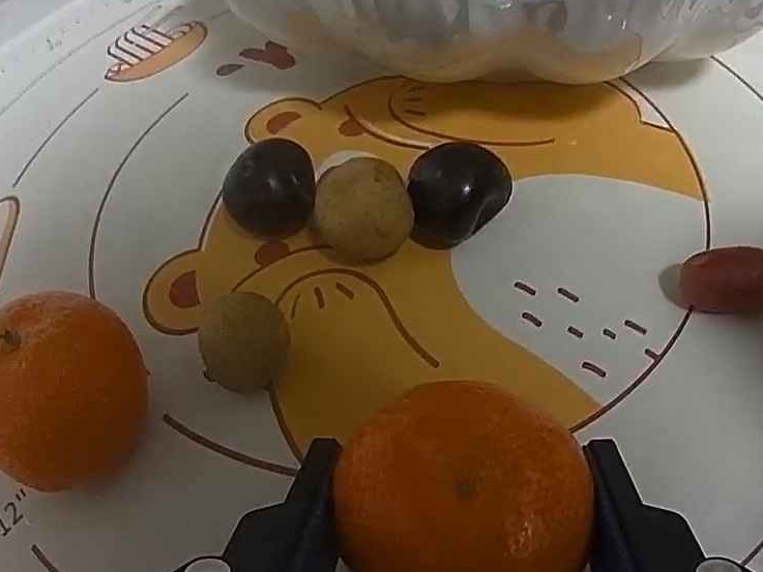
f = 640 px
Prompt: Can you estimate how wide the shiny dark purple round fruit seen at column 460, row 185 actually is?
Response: About 2.7 centimetres

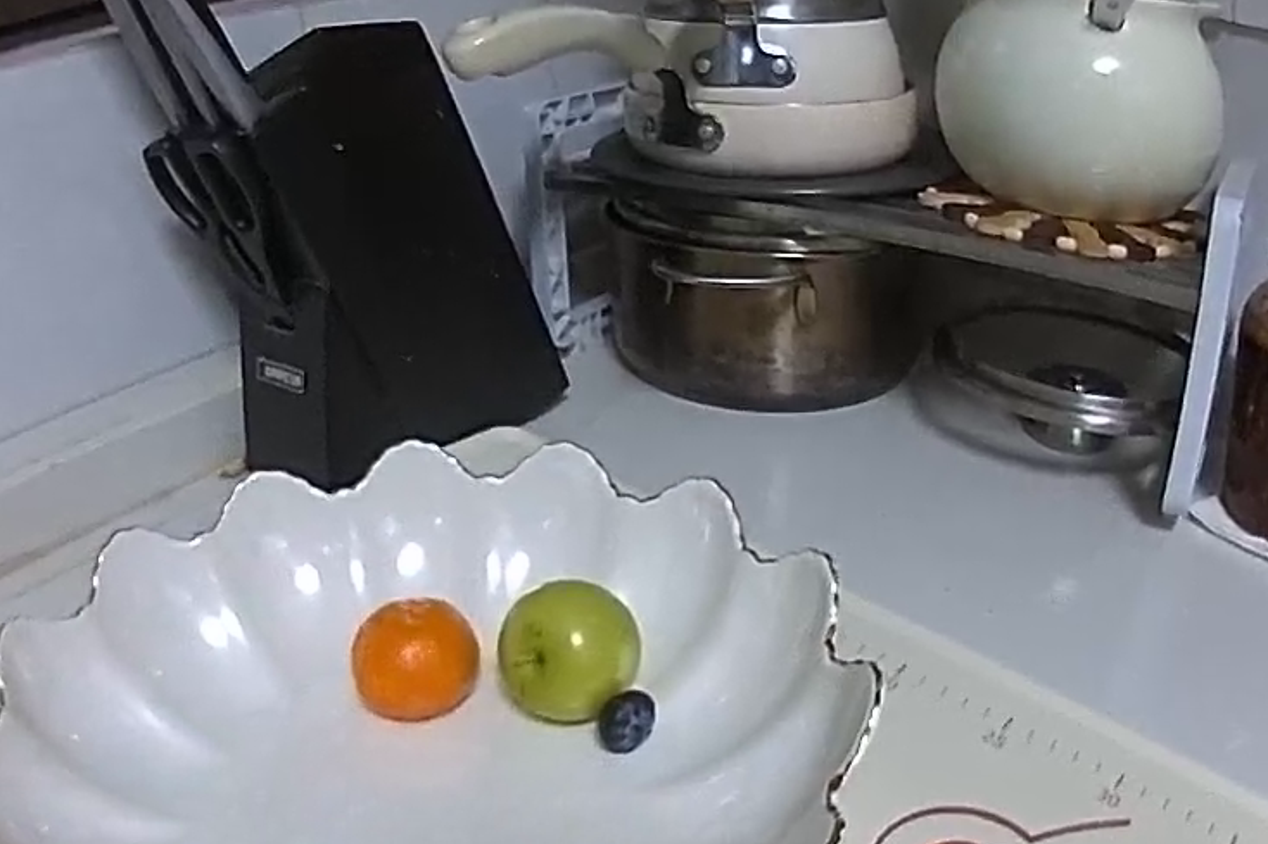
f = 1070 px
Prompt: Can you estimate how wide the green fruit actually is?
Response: About 4.8 centimetres

